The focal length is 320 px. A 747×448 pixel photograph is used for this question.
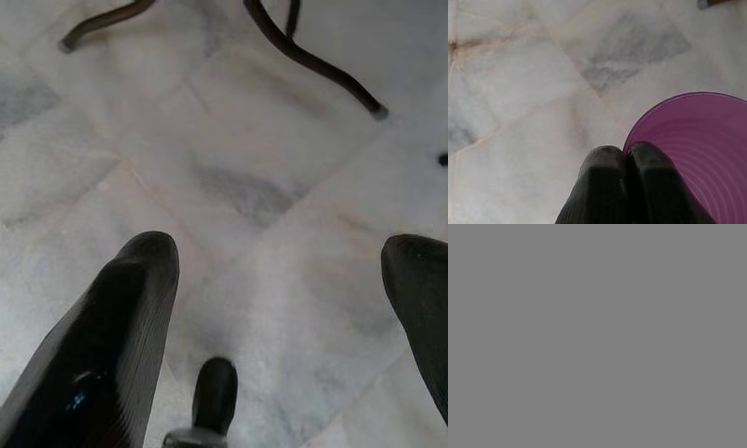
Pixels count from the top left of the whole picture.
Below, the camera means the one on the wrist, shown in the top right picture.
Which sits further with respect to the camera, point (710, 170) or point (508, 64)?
point (508, 64)

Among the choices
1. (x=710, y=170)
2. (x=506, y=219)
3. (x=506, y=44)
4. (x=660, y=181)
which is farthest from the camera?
(x=506, y=44)

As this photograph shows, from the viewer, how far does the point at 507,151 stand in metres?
0.767

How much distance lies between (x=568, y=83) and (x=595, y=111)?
101 millimetres

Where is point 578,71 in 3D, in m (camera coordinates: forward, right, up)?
(0.795, -0.047, 0.100)

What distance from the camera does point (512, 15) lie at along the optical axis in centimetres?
86.7

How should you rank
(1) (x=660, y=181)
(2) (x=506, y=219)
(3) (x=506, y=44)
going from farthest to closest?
(3) (x=506, y=44) → (2) (x=506, y=219) → (1) (x=660, y=181)

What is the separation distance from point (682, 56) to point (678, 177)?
0.747 m

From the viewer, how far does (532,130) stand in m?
0.772

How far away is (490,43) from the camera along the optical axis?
2.808ft

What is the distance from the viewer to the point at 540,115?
2.554 ft

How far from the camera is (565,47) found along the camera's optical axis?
2.692 ft

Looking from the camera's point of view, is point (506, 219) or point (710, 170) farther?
point (506, 219)

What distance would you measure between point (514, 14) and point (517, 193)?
476mm

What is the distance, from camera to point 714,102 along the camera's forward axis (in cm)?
12.6

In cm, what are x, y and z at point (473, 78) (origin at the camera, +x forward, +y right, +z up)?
(83.8, -32.6, 8.8)

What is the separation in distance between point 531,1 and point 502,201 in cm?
53.0

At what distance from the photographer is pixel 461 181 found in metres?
0.769

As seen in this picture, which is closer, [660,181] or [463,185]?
[660,181]

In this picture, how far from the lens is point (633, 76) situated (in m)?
0.768

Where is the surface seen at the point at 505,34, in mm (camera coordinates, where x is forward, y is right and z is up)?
(856, -245, 204)

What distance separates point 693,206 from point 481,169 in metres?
0.778

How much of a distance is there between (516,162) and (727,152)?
2.238ft
